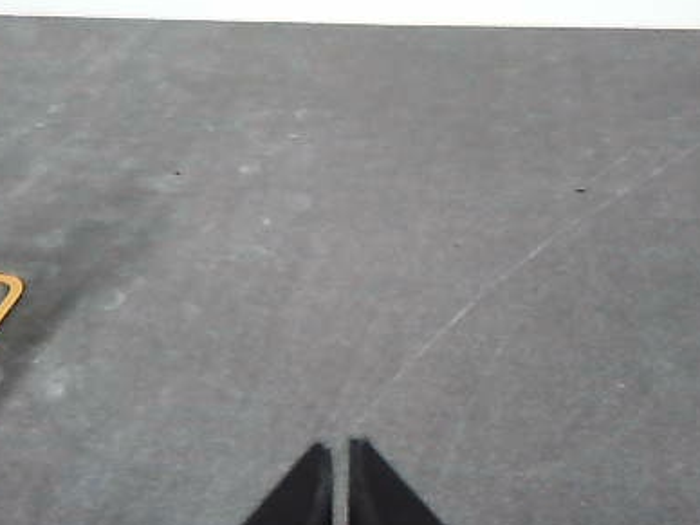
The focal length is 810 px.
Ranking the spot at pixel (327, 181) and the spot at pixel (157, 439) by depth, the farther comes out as the spot at pixel (327, 181).
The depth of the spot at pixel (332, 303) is 358 mm.
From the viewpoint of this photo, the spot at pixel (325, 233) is 410 mm away.
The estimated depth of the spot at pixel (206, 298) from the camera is 363 mm.
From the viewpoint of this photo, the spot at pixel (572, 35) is 672 mm away.
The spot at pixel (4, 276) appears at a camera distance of 376 mm.
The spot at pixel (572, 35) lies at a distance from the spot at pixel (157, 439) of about 520 mm.
